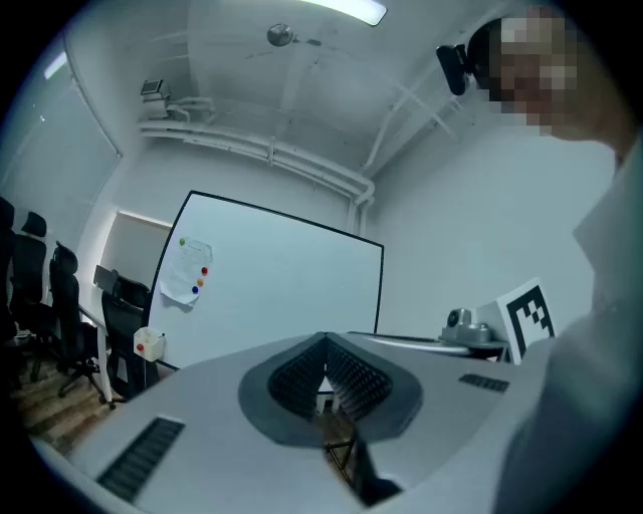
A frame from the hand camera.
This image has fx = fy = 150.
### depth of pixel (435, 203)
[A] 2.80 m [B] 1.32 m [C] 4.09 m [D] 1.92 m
B

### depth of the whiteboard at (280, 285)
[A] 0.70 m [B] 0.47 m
A

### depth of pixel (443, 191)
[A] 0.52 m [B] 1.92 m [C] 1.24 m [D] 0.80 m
C

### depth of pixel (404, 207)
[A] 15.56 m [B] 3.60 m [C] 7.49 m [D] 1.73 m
D

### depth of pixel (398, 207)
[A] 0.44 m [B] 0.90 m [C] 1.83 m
C

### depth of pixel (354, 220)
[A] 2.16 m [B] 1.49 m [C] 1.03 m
A

